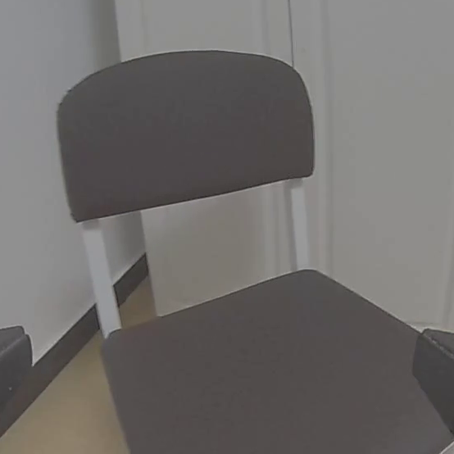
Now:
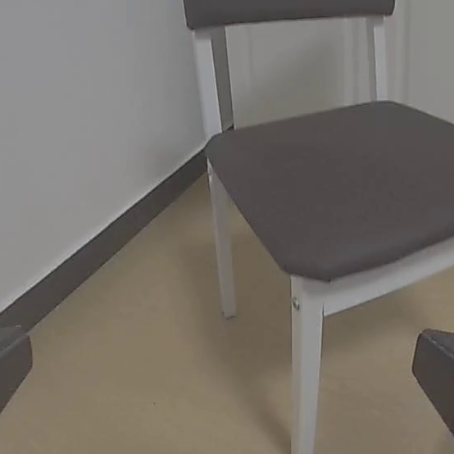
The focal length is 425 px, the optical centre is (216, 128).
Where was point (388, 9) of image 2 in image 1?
[307, 171]
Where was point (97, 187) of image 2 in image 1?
out of view
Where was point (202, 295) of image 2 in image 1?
out of view
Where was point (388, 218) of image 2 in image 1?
out of view
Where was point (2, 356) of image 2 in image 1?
on the gripper
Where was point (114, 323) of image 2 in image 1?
out of view
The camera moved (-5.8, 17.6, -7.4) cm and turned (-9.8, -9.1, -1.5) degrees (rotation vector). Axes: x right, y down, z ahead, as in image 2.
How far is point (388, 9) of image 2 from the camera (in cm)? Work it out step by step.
Match in image 1: (307, 171)
Lens distortion: too large to triangulate
Estimated depth ~ 72.6 cm
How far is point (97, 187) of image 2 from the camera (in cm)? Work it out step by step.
Match in image 1: out of view, so can't triangulate
Estimated depth ~ 104.0 cm
